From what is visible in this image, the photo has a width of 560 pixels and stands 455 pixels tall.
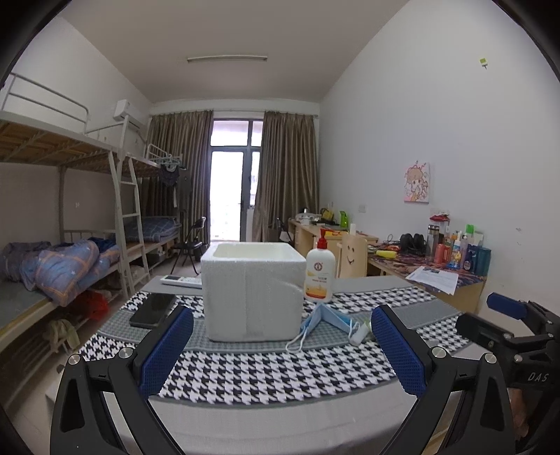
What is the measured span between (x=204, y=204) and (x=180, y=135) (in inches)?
56.44

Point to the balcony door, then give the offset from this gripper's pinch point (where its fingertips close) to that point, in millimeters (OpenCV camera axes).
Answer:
(236, 179), offset (-833, -1243, 3711)

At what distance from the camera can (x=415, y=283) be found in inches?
28.58

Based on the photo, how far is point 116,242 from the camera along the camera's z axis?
156.3cm

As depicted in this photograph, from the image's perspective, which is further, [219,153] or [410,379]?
[219,153]

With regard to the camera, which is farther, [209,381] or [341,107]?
[341,107]

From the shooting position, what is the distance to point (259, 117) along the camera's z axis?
3.604 meters

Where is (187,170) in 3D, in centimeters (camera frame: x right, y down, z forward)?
(-164.6, -127.6, 337.3)

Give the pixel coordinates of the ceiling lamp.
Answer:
(227, 56)

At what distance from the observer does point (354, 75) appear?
6.963ft

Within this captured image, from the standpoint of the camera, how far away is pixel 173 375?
25.7 cm

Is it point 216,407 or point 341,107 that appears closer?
point 216,407

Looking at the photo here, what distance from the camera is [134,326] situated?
1.159 ft

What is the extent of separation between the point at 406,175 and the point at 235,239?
3.197m

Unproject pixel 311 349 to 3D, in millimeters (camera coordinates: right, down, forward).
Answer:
(55, 194, 362)

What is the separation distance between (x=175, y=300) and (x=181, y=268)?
2724 mm

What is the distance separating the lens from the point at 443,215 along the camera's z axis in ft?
3.540

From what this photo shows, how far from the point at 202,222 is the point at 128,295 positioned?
145.6cm

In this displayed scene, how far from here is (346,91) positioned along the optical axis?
8.024ft
